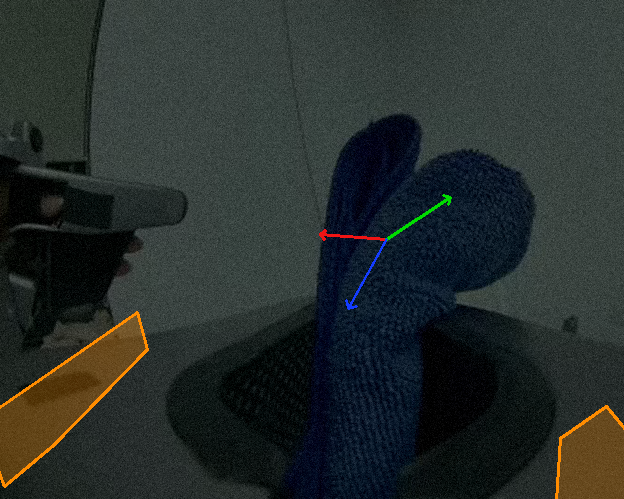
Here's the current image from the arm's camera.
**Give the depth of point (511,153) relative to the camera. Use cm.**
108.9 centimetres

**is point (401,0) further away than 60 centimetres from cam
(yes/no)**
Yes

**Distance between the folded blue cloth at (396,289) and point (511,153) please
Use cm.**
144.4 centimetres

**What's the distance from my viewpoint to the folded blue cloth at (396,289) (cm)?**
8.0 centimetres

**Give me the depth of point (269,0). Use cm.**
89.8 centimetres

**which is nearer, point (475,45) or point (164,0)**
Point (164,0)

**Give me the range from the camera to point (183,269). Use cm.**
102.5 centimetres

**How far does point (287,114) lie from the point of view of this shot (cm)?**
111.2 centimetres

